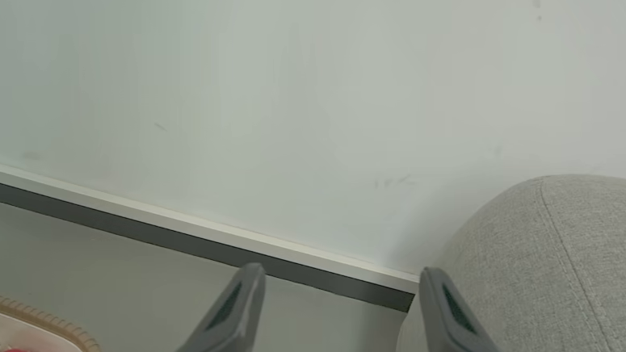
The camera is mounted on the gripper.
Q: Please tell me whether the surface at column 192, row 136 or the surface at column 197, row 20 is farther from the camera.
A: Farther: the surface at column 192, row 136
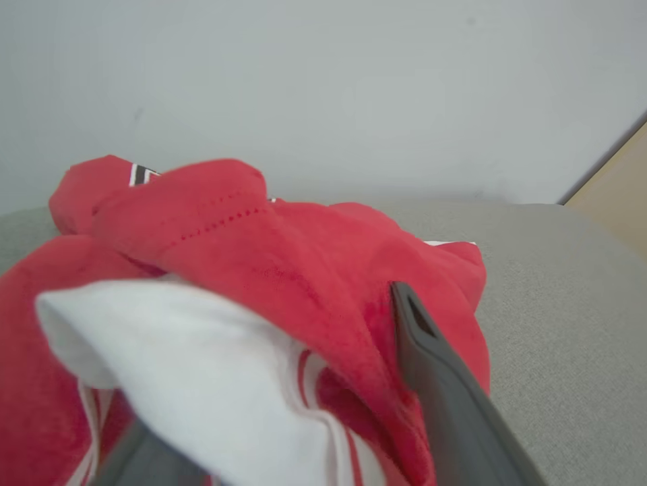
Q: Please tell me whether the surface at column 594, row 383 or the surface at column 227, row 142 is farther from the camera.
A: Farther: the surface at column 227, row 142
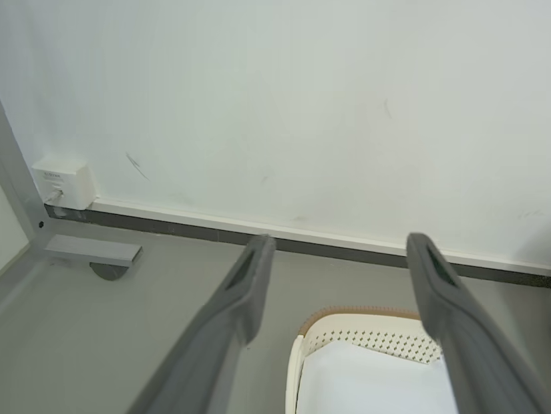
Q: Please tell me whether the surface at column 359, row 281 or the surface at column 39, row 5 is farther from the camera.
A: Farther: the surface at column 359, row 281
